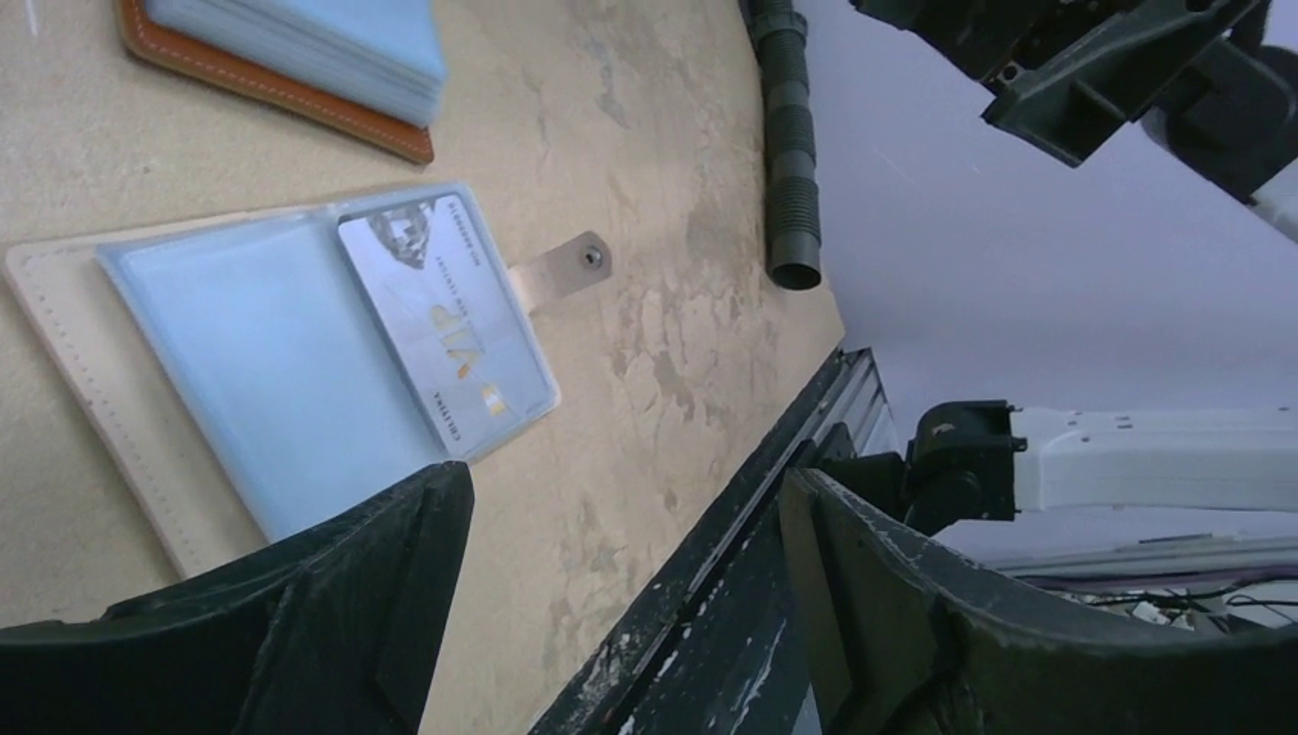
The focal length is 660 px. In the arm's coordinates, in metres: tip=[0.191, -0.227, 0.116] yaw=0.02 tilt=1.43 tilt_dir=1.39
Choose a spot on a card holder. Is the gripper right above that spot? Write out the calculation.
Card holder: pixel (169, 49)
Spot straight below the gripper: (348, 543)
Gap right in the picture ≈ -0.094 m
Gap up in the picture ≈ 0.118 m
Picture right, in the arm's axes = (cos(yaw), sin(yaw)) = (cos(0.02), sin(0.02)) = (1.000, 0.020)
Picture up, in the arm's axes = (-sin(yaw), cos(yaw)) = (-0.020, 1.000)
Move = gap right × picture right + gap up × picture up = -0.094 × (1.000, 0.020) + 0.118 × (-0.020, 1.000) = (-0.096, 0.116) m
New position = tip + move = (0.191, -0.227) + (-0.096, 0.116) = (0.095, -0.111) m
Length of the move = √((-0.096)² + 0.116²) = 0.151 m
Lined up (within 0.02 m)? 0.151 ≥ 0.02, so no
